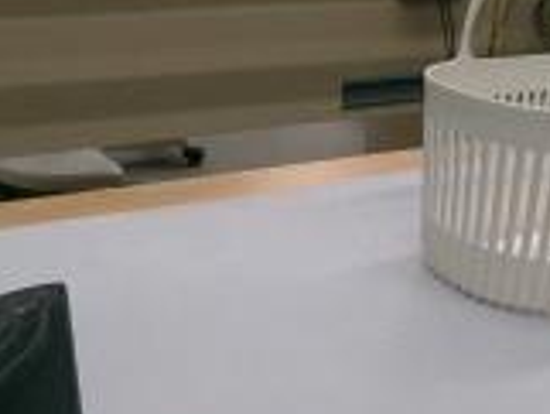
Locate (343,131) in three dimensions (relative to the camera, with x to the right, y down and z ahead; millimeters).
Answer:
(173, -183, 1844)

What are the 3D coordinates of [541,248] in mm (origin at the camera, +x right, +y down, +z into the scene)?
(120, 18, 323)

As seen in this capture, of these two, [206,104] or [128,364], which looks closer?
[128,364]

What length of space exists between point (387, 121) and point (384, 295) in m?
1.527

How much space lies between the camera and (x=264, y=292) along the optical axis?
0.365m

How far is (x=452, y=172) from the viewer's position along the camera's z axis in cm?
34.3

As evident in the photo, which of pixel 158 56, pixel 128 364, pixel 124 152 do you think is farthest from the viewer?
pixel 124 152

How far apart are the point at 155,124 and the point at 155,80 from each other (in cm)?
9.3

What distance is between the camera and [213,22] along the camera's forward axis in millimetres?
1486

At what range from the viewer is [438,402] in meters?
0.282

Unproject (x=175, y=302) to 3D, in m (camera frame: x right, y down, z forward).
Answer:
(-0.047, 0.046, 0.357)

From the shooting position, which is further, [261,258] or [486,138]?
[261,258]

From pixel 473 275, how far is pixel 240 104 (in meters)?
1.268

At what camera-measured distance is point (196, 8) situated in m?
1.462

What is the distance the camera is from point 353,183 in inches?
19.83

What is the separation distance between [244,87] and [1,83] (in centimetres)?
46.3

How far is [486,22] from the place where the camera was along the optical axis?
1686 mm

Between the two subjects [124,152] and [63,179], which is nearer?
[63,179]

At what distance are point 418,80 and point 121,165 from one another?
877 mm

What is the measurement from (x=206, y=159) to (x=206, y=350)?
1916 millimetres

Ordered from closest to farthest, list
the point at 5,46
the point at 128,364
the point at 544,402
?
the point at 544,402
the point at 128,364
the point at 5,46

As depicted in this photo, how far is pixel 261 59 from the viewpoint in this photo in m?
1.555

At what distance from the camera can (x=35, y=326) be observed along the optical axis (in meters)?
0.084
